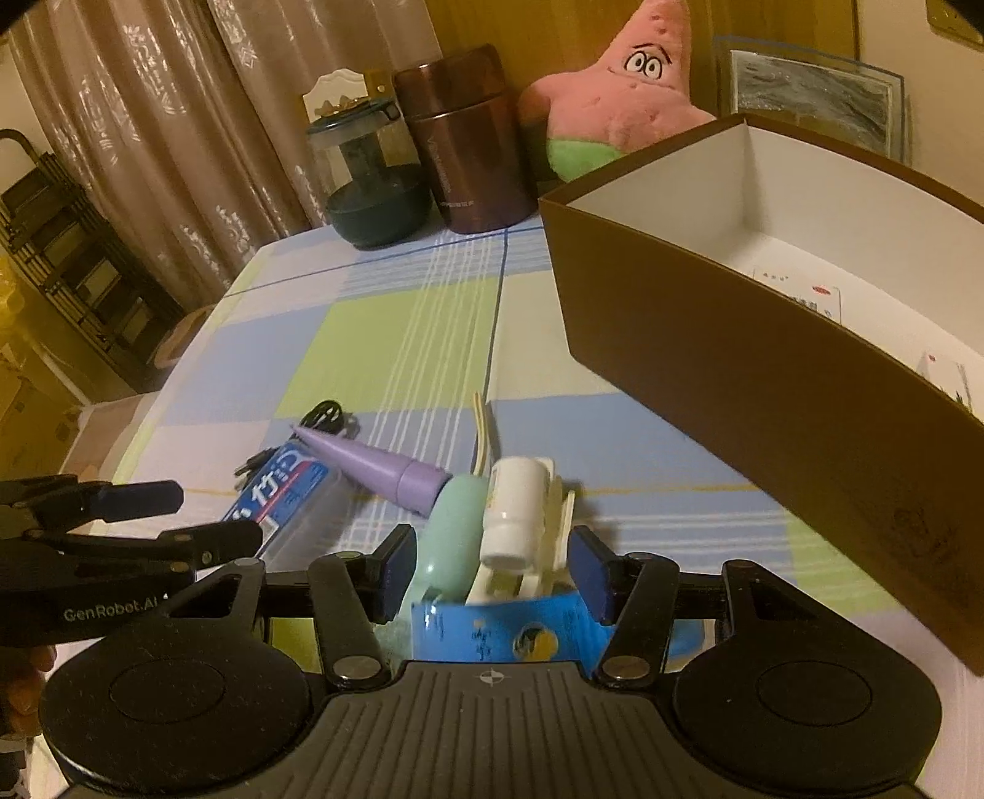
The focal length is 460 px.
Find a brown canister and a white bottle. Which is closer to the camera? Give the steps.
Brown canister: pixel (456, 101), depth ~ 34.8 cm
White bottle: pixel (521, 481), depth ~ 19.7 cm
Compare the depths: 19.7 < 34.8
Closer to the camera: white bottle
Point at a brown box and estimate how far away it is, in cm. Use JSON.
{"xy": [801, 397], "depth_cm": 15.2}
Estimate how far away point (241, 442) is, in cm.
33.8
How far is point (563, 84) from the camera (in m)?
0.355
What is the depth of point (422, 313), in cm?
38.4
